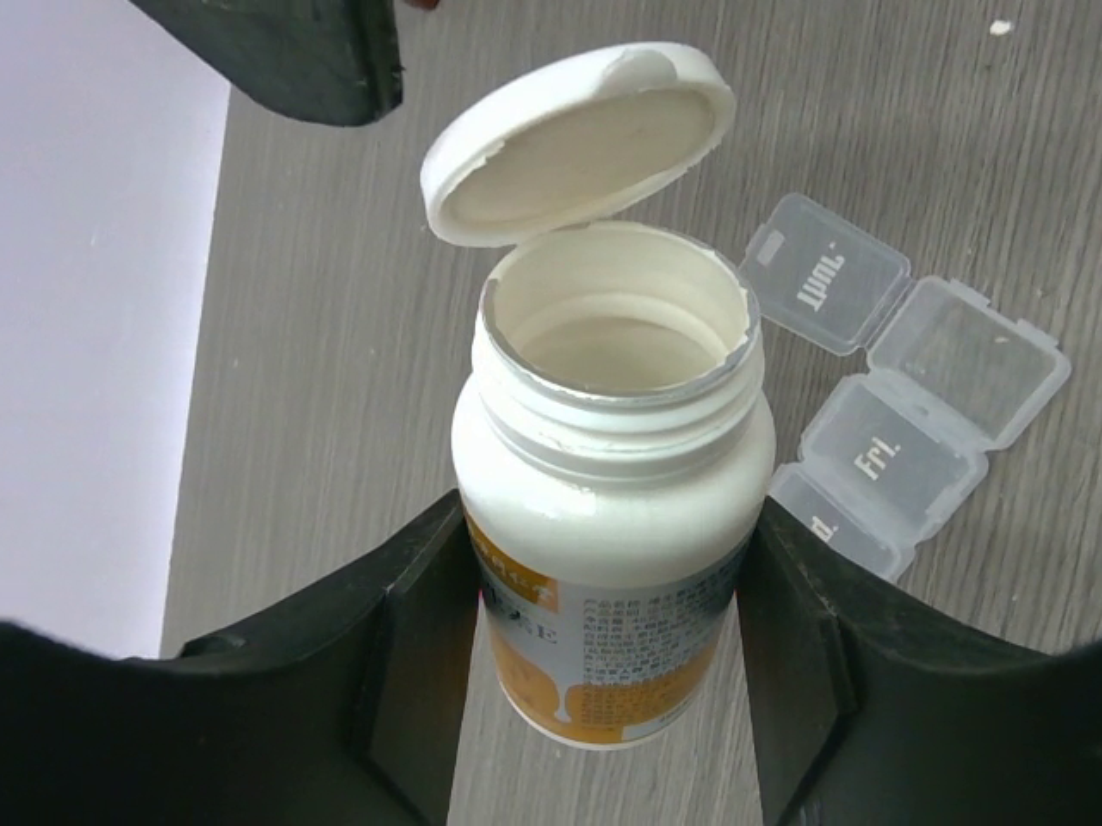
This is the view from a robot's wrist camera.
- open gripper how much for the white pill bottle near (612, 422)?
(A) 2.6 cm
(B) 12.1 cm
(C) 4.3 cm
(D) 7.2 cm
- (C) 4.3 cm
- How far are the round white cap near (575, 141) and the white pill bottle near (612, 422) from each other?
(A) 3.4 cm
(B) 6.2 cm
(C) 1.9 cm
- (A) 3.4 cm
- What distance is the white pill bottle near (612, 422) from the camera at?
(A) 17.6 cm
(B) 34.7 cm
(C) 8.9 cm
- (C) 8.9 cm
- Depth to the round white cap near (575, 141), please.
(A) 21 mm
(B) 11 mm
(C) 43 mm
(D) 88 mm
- (D) 88 mm
